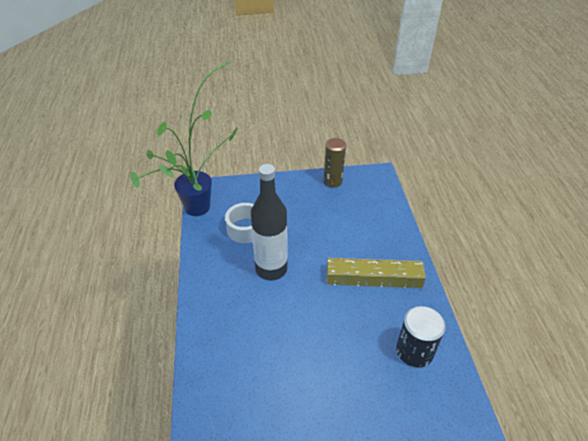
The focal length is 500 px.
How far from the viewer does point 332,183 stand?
134.5 cm

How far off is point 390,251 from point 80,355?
1.245 metres

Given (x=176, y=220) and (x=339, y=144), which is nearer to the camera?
(x=339, y=144)

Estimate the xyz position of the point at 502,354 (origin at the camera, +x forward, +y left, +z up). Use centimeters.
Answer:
(181.4, -74.0, -47.7)

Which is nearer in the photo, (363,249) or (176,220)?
(363,249)

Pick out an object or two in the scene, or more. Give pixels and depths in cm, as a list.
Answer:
- bottle [269,228]: 101.5 cm
- can [334,162]: 129.3 cm
- box [375,273]: 110.8 cm

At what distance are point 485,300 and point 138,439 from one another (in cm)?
136.5

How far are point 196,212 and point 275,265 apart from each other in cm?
29.4

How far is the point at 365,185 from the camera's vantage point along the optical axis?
4.487 ft

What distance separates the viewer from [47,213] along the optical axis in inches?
90.49

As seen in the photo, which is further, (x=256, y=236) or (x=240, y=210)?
(x=240, y=210)

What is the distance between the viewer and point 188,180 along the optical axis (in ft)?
4.105

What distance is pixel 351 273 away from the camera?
3.634 feet

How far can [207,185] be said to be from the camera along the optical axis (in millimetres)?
1237

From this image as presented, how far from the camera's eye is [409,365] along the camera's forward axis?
0.990m

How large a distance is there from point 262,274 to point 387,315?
28.9 cm

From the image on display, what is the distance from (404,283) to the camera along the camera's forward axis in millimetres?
1116

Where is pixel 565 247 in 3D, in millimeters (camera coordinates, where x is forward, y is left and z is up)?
(2172, -1144, -112)
